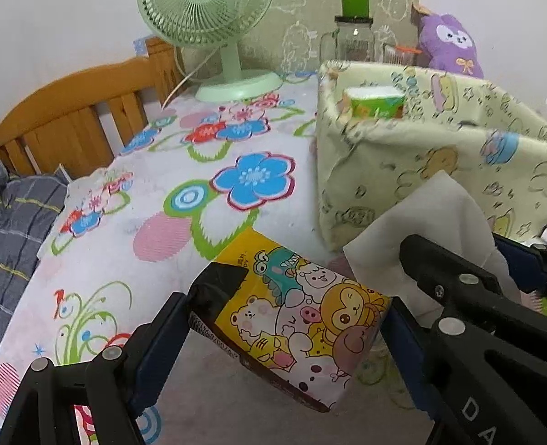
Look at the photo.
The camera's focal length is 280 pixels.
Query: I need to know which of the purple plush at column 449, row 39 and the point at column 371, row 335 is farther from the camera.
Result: the purple plush at column 449, row 39
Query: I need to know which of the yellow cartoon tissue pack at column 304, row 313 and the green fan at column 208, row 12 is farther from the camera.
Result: the green fan
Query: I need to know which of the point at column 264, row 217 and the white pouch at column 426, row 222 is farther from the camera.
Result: the point at column 264, row 217
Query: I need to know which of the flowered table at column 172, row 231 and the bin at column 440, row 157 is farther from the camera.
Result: the flowered table
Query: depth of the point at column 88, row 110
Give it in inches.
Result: approximately 24.5 inches
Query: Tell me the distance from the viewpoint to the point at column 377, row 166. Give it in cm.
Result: approximately 13.4 centimeters
